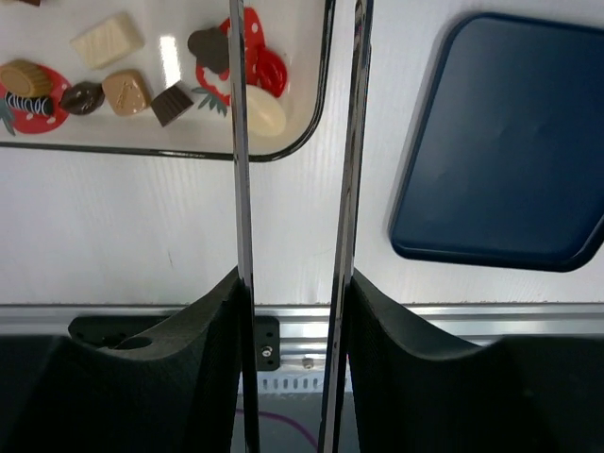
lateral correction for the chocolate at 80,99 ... left 14 centimetres
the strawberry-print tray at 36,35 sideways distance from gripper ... left 16 centimetres
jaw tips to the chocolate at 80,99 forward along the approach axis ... 14 centimetres
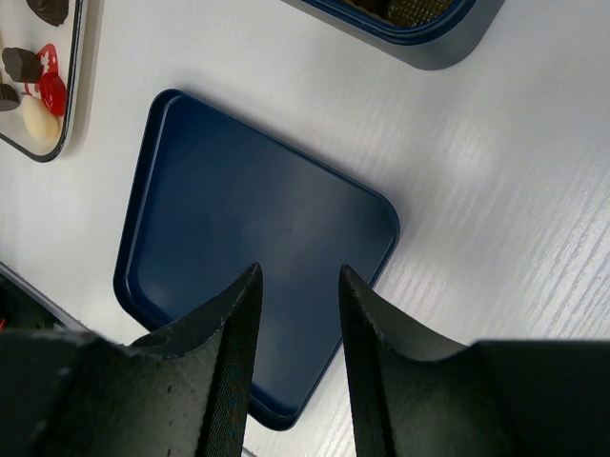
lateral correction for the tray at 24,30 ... left 23 centimetres
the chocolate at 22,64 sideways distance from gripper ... left 22 centimetres
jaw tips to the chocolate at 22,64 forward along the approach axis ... 20 centimetres
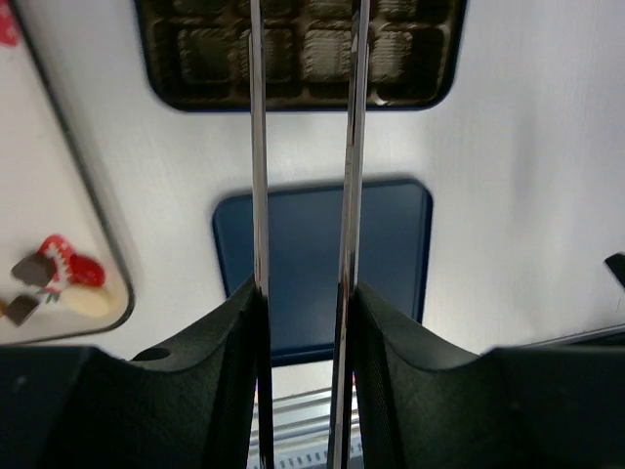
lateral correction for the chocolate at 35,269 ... left 21 centimetres
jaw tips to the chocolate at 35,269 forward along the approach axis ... 9 centimetres
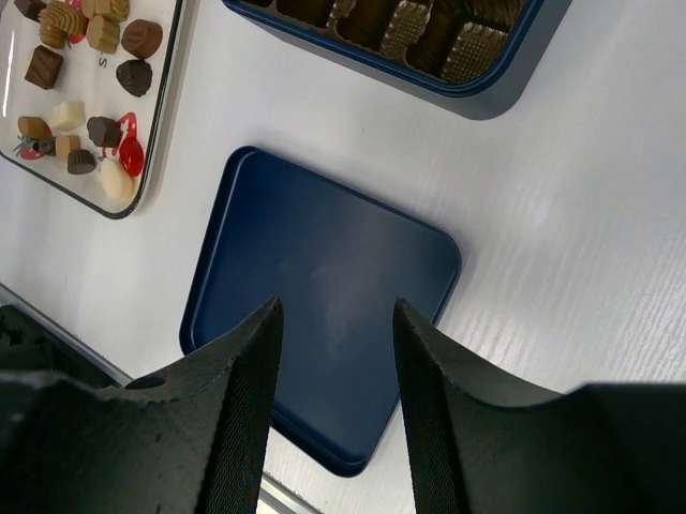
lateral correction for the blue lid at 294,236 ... left 3 centimetres
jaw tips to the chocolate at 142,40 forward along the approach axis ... 26 centimetres
